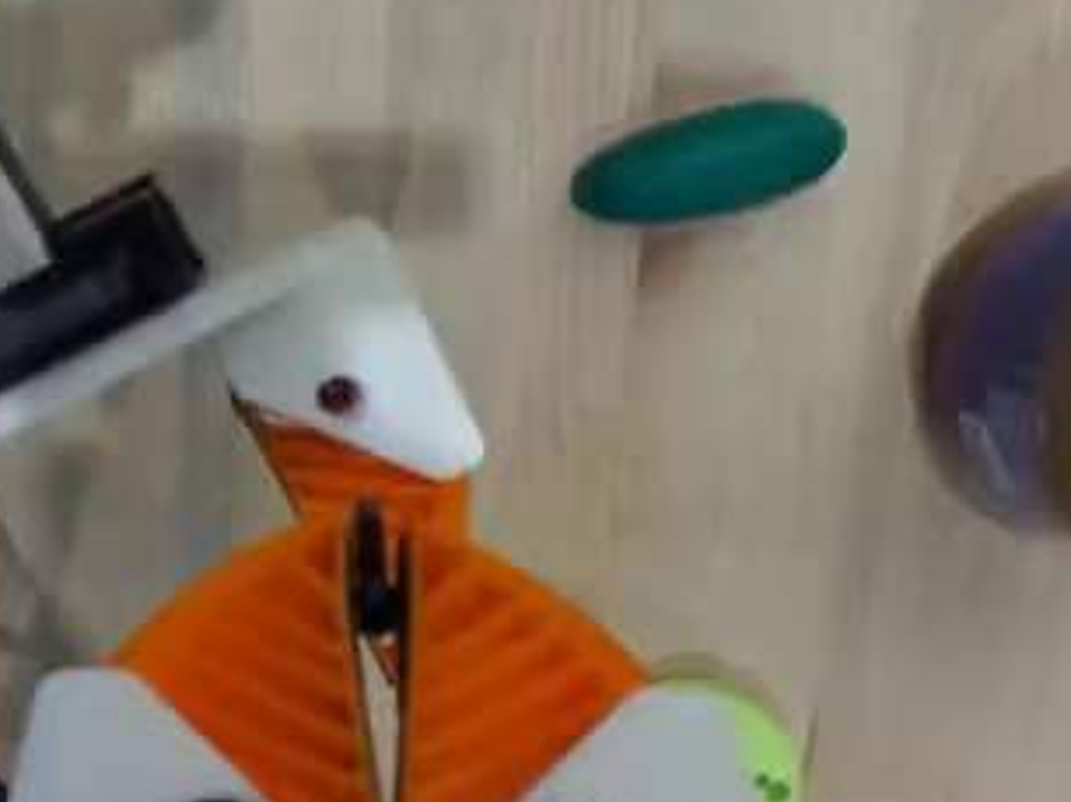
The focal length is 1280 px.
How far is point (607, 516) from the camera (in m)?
0.471
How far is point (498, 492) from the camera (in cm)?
46.1
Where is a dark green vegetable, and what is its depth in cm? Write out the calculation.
Location: (719, 159)
Edges: (571, 198), (843, 130)
Size in the image = √((843 - 571)² + (198 - 130)²) = 280 px
Physical size ≈ 9.0 cm
Depth = focal length · physical size / size in the image = 1280 · 9.0 / 280 = 41.1 cm
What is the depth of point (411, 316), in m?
0.253
